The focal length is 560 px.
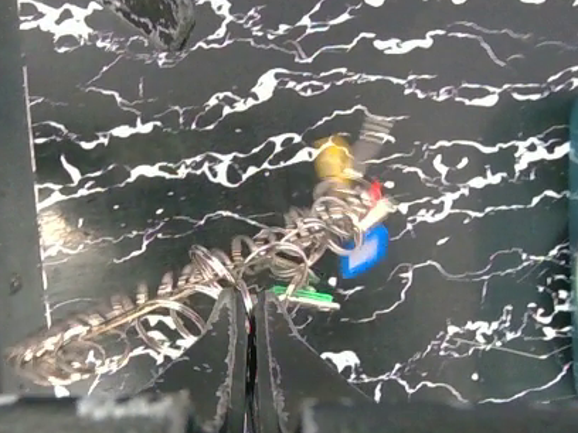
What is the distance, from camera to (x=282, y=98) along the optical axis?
43.1 centimetres

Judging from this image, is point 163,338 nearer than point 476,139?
Yes

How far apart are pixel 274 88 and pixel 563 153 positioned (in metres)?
0.25

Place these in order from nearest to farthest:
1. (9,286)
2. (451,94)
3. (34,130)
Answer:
(9,286), (34,130), (451,94)

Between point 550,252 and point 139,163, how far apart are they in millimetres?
327

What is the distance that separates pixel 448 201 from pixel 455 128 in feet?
0.21

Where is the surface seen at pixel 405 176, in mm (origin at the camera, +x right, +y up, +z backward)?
(90, 31, -438)

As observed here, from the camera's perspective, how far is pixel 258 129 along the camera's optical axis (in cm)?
41.9

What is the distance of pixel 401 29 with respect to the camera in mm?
474

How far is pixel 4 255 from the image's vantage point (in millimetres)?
356

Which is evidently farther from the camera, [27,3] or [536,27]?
[536,27]

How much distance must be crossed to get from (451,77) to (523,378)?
0.810ft

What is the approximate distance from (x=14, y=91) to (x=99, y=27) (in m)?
0.08

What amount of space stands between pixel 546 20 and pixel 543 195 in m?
0.17

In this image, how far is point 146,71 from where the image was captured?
1.345 feet

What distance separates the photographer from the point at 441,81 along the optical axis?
0.47 meters

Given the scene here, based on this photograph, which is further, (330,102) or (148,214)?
(330,102)

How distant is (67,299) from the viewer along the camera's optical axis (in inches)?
13.98

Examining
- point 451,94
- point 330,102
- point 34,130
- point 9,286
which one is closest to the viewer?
point 9,286

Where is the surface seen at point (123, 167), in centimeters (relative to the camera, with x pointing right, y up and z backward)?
(-11.7, 3.4, -38.7)

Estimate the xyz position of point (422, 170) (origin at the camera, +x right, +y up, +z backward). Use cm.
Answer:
(10.5, 3.6, -44.3)

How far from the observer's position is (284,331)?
0.11m

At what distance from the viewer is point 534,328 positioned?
431 millimetres
